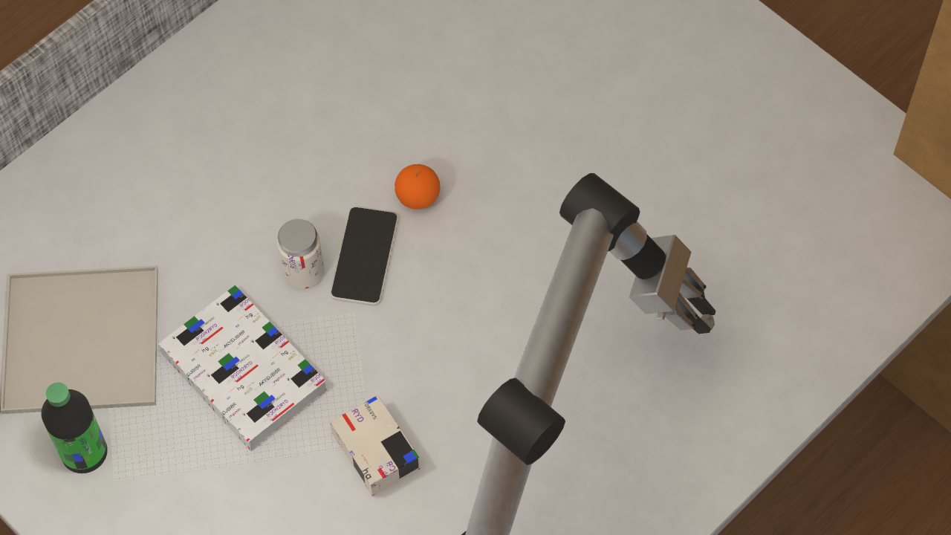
camera-to-box @ (x=375, y=445) distance (meters): 2.87
d(the jar @ (x=300, y=253), pixel (x=900, y=224)) (meters): 0.90
the jar @ (x=300, y=253) z-depth (meters): 2.94
the book @ (x=243, y=367) depth (from camera) (meters): 2.94
distance from the bottle @ (x=73, y=429) to the box @ (x=375, y=445) (meters): 0.41
the bottle @ (x=73, y=429) distance from viewpoint (meters): 2.78
distance camera to pixel (x=192, y=47) (meters): 3.24
pixel (x=91, y=94) distance to camera (meters): 3.19
